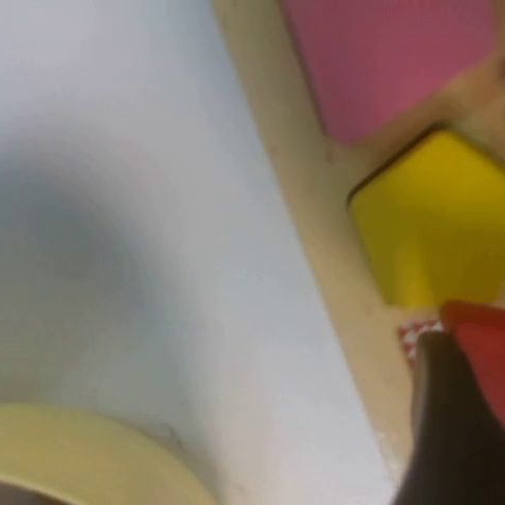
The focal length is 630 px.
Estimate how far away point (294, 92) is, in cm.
14.1
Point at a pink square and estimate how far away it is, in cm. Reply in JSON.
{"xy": [394, 53], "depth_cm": 13.0}
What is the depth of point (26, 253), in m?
0.156
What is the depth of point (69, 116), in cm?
14.8
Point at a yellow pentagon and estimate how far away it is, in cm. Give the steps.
Position in the image: (441, 216)
Edge pixels: (384, 300), (487, 153)
Apparent size = sqrt((487 - 384)**2 + (300 - 153)**2) = 179 px
Actual size ~ 4.0 cm
Distance from the camera = focal length * actual size / apparent size = 630 * 4.0 / 179 = 14.1 cm
